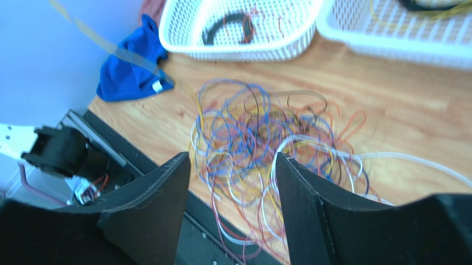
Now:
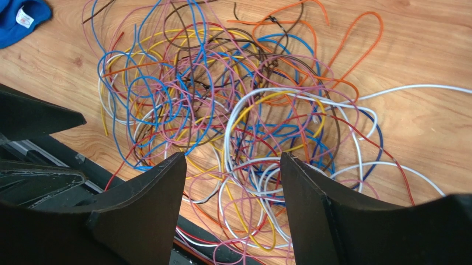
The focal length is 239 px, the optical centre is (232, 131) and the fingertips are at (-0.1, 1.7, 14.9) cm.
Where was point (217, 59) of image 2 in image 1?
[273, 123]
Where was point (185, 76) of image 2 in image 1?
[252, 130]
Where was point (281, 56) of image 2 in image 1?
[311, 126]
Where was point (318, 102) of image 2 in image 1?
[329, 151]
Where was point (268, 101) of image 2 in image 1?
[300, 149]
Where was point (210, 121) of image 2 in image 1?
[262, 158]
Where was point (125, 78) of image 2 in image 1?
[211, 127]
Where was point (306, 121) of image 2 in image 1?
[322, 164]
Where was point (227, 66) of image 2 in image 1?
[278, 127]
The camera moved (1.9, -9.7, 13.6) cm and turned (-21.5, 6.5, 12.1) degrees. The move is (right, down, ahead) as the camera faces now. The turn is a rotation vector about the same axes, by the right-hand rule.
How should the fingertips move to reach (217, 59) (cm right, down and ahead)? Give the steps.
In image 1: (273, 123)
Lens distortion: small
Without the rotation = (273, 123) rotated by (21.5, -6.5, -12.1) degrees = (235, 22)
Disparity in y = 22 - 59 = -37 px
Pixels from centre = 22 - 131 = -109 px
Depth = (focal length · move down - pixels from centre · move ahead) / disparity = (239 · (-9.7) - (-109) · 13.6) / (-37) = (-2318.3 - (-1482.4)) / (-37) = -835.9 / (-37) = 22.6 cm
Right of the camera = (x - centre x) · depth / focal length = (217 - 232) · 22.6 / 239 = -1.4 cm
Down from the camera = (y - centre y) · depth / focal length = (59 - 131) · 22.6 / 239 = -6.8 cm
From the fingertips = (right, down, depth) - fingertips = (-1.4, -6.8, 22.6) - (-0.1, 1.7, 14.9) = (-1.3, -8.5, 7.7) cm
Between the fingers? no
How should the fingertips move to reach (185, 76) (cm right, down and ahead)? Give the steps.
In image 1: (252, 130)
Lens distortion: small
Without the rotation = (252, 130) rotated by (21.5, -6.5, -12.1) degrees = (214, 35)
Disparity in y = 35 - 76 = -41 px
Pixels from centre = 35 - 131 = -96 px
Depth = (focal length · move down - pixels from centre · move ahead) / disparity = (239 · (-9.7) - (-96) · 13.6) / (-41) = (-2318.3 - (-1305.6)) / (-41) = -1012.7 / (-41) = 24.7 cm
Right of the camera = (x - centre x) · depth / focal length = (185 - 232) · 24.7 / 239 = -4.9 cm
Down from the camera = (y - centre y) · depth / focal length = (76 - 131) · 24.7 / 239 = -5.7 cm
From the fingertips = (right, down, depth) - fingertips = (-4.9, -5.7, 24.7) - (-0.1, 1.7, 14.9) = (-4.8, -7.4, 9.8) cm
Between the fingers? no
